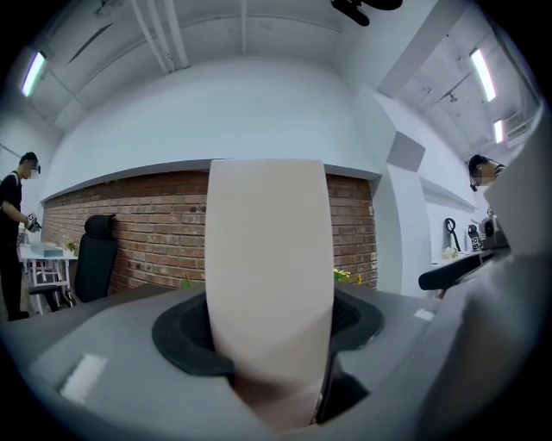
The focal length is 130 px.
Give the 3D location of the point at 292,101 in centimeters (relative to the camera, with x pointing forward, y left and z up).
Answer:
(72.0, -12.2, 82.3)

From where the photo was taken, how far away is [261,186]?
2.52 inches

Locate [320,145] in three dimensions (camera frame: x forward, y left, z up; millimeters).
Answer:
(663, -258, 422)

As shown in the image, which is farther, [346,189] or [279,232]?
[346,189]

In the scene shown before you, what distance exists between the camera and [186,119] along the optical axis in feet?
1.99

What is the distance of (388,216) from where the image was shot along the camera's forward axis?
0.66 meters

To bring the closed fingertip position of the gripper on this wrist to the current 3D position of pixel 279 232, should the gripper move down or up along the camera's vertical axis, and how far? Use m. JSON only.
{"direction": "up", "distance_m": 0.047}

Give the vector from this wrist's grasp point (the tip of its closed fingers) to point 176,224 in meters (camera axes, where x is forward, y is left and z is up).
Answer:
(0.515, 0.561, 0.022)

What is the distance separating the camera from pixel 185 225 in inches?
24.81

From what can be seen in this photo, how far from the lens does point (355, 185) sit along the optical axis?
79.7 cm

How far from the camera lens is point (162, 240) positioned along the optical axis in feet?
1.96

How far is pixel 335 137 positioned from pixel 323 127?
9.8cm

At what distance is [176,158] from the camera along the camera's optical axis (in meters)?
0.56

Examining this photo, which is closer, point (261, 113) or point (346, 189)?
point (261, 113)

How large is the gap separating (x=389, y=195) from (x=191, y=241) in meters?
1.19

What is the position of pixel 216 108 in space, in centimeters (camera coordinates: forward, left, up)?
(64.0, 38.0, 71.2)

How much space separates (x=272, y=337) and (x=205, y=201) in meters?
0.74

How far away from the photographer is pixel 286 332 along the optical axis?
54 millimetres

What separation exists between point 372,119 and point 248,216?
1166 mm

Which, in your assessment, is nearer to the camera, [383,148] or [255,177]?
[255,177]

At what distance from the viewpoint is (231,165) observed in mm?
66

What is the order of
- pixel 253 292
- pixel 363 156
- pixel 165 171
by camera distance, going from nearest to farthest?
1. pixel 253 292
2. pixel 165 171
3. pixel 363 156

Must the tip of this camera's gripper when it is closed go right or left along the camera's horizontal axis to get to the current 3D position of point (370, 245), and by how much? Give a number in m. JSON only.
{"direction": "right", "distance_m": 0.616}

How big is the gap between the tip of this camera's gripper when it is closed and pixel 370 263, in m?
0.89

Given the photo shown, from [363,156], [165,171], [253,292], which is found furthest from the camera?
[363,156]

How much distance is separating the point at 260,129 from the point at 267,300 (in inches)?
31.24

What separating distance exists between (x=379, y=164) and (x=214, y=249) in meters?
1.03
